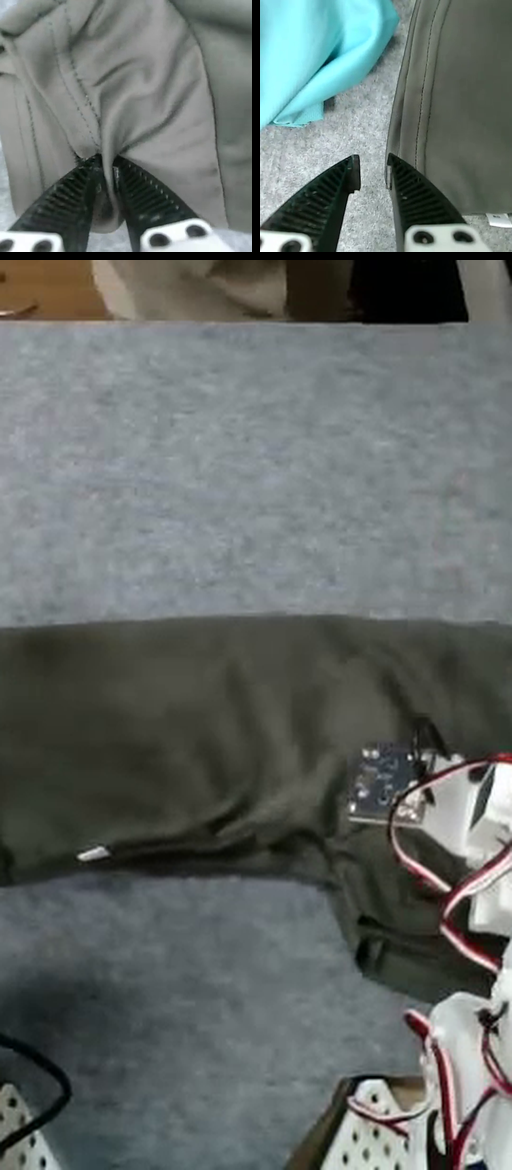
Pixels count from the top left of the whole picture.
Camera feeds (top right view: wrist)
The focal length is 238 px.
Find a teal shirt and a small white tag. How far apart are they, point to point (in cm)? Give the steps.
Teal shirt: pixel (285, 57), depth ≈ 11.5 cm
Small white tag: pixel (499, 219), depth ≈ 18.2 cm
Offset across the image ≈ 17.4 cm
Depth offset = 18.2 - 11.5 = 6.7 cm
Total distance = √(offset across the image² + depth offset²) = √(17.4² + 6.7²) = 18.6 cm
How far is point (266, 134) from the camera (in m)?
0.175
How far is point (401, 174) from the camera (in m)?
0.110
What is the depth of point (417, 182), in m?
0.103
